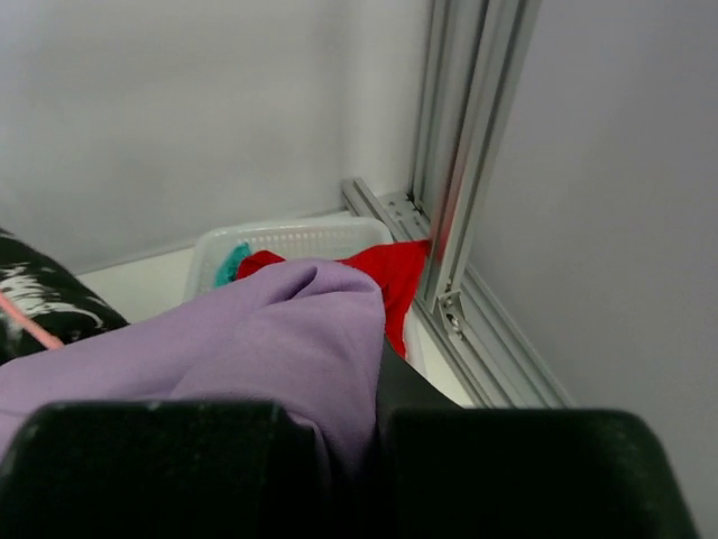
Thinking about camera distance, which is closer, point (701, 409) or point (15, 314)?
point (15, 314)

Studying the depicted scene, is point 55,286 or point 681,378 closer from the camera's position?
point 55,286

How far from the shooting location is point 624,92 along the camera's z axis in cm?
38.1

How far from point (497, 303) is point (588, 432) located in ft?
2.12

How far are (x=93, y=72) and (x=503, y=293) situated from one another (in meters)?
0.61

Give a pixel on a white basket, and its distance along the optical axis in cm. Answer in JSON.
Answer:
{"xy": [292, 238], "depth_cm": 61.3}

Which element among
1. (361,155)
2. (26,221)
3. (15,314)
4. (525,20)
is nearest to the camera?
(15,314)

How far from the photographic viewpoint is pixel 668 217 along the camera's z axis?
0.38 m

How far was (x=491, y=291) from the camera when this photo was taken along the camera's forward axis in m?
0.68

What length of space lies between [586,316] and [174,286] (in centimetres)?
57.6

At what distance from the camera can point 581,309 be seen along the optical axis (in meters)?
0.51

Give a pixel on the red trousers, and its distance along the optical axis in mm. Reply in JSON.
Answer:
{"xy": [387, 275], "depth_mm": 499}

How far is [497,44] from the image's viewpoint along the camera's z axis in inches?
13.21

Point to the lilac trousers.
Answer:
(224, 348)

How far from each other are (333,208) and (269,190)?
5.20 inches

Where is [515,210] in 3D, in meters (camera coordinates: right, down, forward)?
(0.198, -0.081, 0.572)

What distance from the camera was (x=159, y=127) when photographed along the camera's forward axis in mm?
593

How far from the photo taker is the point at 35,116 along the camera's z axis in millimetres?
527

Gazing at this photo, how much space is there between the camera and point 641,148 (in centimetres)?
38.2

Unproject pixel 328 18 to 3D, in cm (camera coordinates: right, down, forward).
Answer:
(-4.8, -33.5, 57.5)
